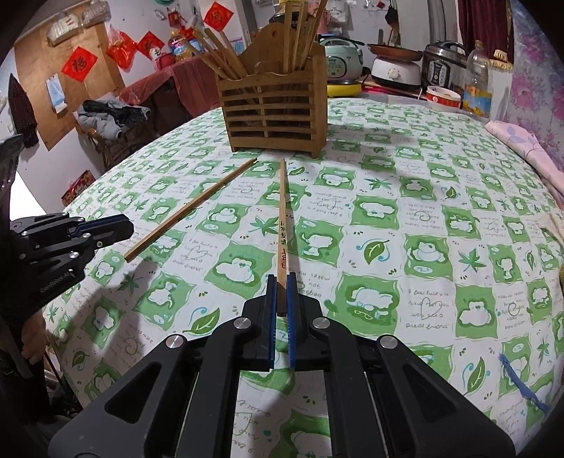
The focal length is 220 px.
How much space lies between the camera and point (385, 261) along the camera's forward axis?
148 mm

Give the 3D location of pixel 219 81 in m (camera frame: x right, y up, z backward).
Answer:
(-0.090, 0.206, -0.253)

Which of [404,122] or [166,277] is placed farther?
[404,122]

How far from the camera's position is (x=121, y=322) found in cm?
12.7

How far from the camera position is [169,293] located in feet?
0.488

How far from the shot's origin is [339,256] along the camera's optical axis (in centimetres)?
15.8

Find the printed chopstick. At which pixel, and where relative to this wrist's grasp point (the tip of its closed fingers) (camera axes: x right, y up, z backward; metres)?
[282, 226], offset (-0.001, 0.036, -0.043)

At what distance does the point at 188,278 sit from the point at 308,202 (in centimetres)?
13.1

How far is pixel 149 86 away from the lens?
130.2cm

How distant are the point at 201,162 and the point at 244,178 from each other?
106 mm

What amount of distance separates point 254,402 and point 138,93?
2239 millimetres

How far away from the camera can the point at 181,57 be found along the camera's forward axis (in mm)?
1266

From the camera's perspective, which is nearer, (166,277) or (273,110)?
(166,277)

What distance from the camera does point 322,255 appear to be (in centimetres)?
16.1

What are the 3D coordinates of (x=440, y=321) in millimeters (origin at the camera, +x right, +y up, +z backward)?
(104, -64, -104)

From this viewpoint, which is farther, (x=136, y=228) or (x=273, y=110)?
(x=273, y=110)

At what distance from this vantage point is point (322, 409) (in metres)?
0.082

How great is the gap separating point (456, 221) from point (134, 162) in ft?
1.874
